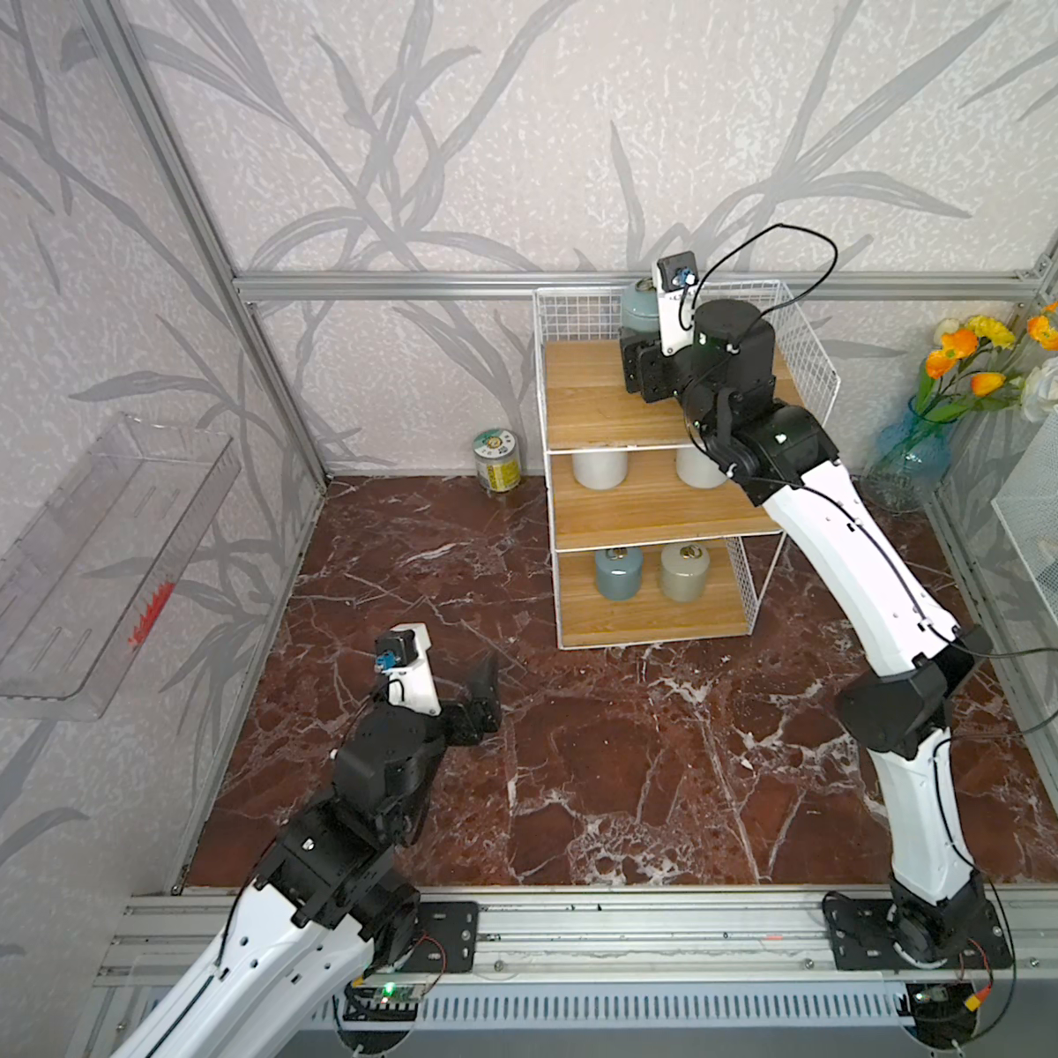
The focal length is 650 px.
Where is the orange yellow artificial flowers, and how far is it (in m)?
(977, 363), 1.058 m
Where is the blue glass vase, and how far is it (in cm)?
(907, 466), 112.6 cm
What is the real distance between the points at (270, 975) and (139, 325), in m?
0.739
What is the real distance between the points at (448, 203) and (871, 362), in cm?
71.9
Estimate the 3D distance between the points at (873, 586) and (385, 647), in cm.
44.0
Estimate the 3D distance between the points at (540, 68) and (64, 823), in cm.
100.4
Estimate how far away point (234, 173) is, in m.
0.853
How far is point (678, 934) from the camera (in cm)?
76.6
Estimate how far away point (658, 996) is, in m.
0.715
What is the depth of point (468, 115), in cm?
81.2
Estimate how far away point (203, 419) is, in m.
0.930
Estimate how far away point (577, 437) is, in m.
0.700
